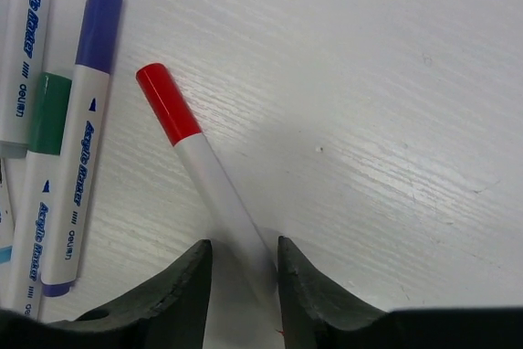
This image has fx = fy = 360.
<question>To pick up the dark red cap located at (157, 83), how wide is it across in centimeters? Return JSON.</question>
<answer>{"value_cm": 1.2}</answer>
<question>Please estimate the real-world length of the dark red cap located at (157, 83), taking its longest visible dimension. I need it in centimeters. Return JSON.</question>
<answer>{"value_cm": 3.0}</answer>
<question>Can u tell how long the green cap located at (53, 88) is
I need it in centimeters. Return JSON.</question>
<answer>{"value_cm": 3.0}</answer>
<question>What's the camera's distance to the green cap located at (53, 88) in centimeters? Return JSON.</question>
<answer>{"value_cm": 13.5}</answer>
